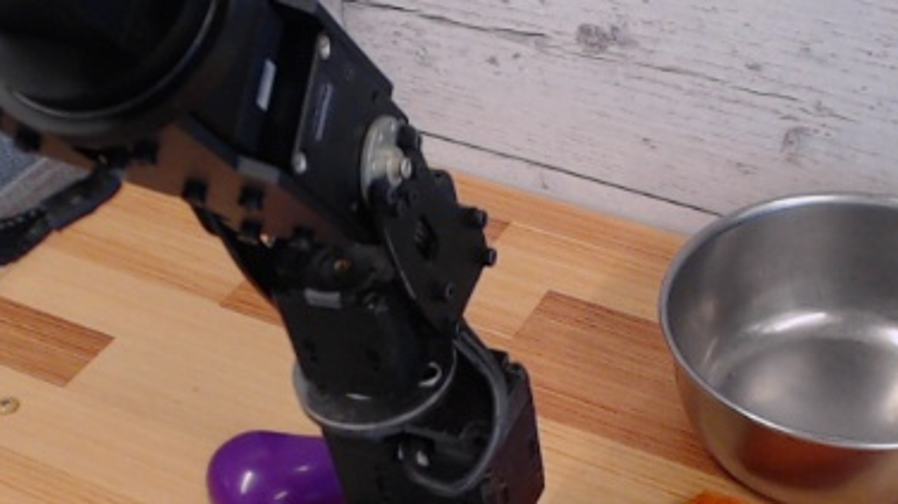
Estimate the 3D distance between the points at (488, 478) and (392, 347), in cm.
4.0
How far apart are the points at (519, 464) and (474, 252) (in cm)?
5.5
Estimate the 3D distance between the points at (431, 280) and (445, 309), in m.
0.013
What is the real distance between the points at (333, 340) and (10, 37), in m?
0.121
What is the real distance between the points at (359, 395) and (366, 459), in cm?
2.1
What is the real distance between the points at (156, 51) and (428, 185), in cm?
10.0
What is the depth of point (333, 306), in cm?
32.0
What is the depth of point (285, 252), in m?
0.329
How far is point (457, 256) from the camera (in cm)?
33.2
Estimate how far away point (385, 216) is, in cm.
29.1
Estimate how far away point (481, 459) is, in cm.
33.7
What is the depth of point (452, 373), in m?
0.347
